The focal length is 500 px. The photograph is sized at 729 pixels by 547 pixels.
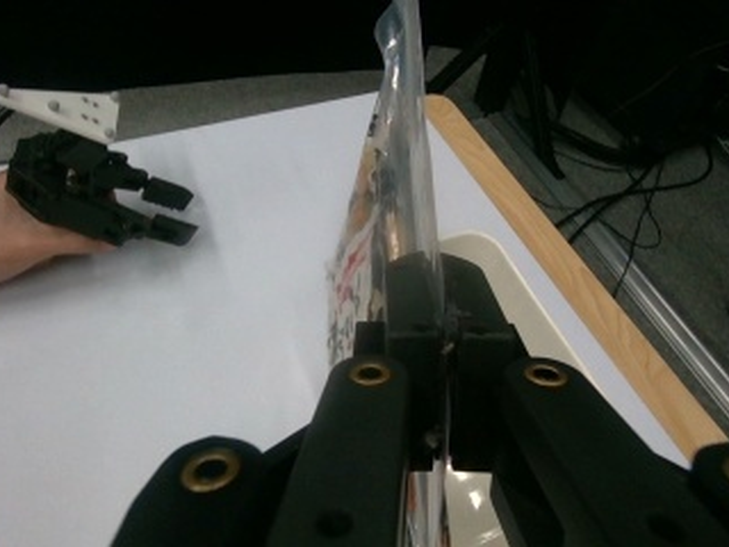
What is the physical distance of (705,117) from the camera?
5.192ft

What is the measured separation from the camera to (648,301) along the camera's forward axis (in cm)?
126.5

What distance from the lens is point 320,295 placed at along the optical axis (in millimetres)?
450

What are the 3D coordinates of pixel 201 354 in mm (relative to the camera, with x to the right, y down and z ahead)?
(-132, 66, 407)

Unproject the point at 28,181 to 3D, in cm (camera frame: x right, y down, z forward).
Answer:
(-24.1, -6.6, 36.0)

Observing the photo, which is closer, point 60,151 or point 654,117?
point 60,151

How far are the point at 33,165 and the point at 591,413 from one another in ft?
1.347

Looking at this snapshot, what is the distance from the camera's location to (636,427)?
1.325 ft

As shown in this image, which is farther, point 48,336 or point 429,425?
point 48,336

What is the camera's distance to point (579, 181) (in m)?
1.517

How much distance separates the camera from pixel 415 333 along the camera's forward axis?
0.080 metres

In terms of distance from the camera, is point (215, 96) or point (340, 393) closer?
point (340, 393)

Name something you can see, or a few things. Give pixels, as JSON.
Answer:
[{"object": "bag", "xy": [399, 194]}]

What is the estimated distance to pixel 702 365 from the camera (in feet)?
3.820

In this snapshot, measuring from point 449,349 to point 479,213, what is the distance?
1.526 feet

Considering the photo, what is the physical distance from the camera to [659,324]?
48.19 inches

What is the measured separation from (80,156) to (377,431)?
37.7cm

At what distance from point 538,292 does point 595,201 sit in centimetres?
114.1
